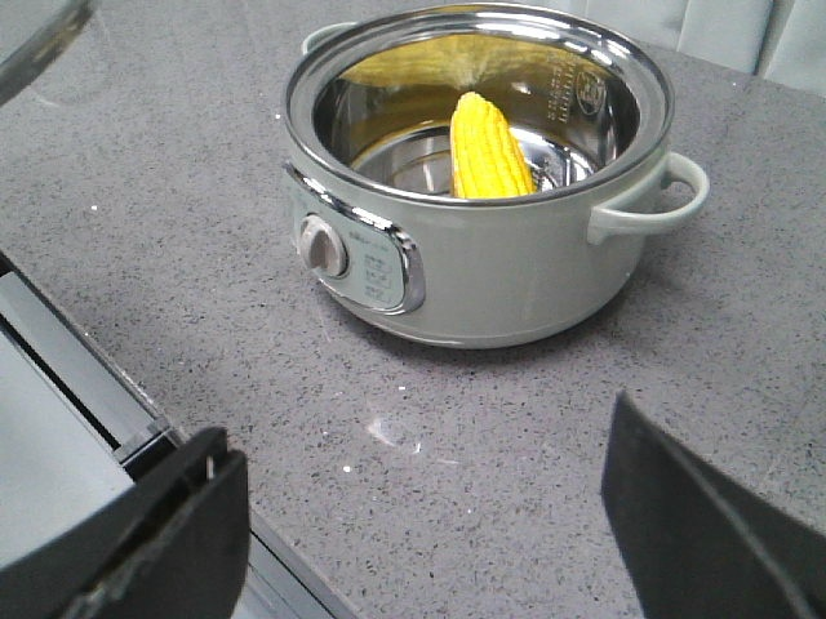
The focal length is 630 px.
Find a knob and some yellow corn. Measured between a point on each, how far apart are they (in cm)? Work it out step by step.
Knob: at (323, 250), depth ≈ 37.3 cm
Yellow corn: at (485, 154), depth ≈ 41.7 cm
Gap across the image ≈ 12.1 cm
Depth gap = 41.7 - 37.3 = 4.4 cm
Distance = √(gap across the image² + depth gap²) = √(12.1² + 4.4²) = 12.9 cm
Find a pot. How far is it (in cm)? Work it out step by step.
Pixel: (443, 270)
Edge pixels: (292, 196), (673, 153)
Apparent size = √((673 - 292)² + (196 - 153)²) = 383 px
Actual size ≈ 22.0 cm
Distance from the camera = focal length · actual size / apparent size = 630 · 22.0 / 383 = 36.2 cm
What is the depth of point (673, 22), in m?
0.683
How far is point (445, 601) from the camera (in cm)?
31.6
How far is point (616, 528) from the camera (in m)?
0.111
